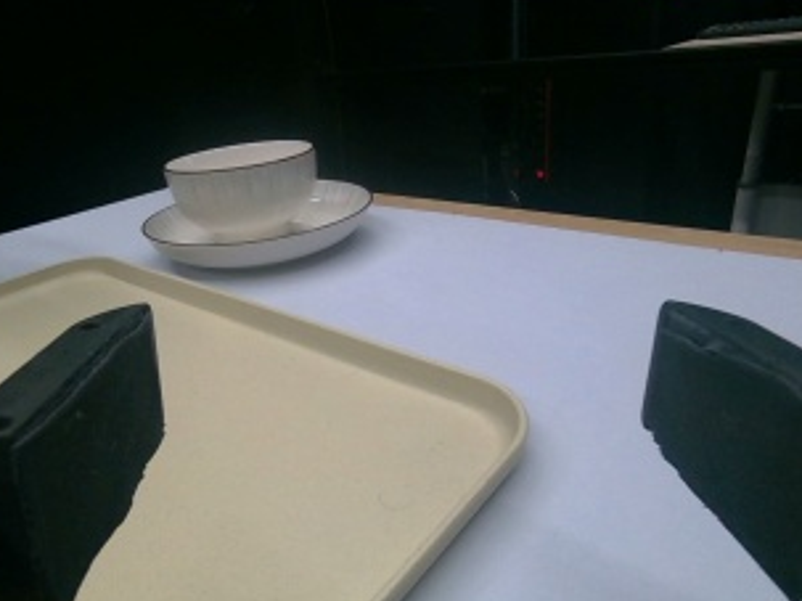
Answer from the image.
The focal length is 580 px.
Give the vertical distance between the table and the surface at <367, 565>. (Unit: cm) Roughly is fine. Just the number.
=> 0
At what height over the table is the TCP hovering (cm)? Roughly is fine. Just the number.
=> 9
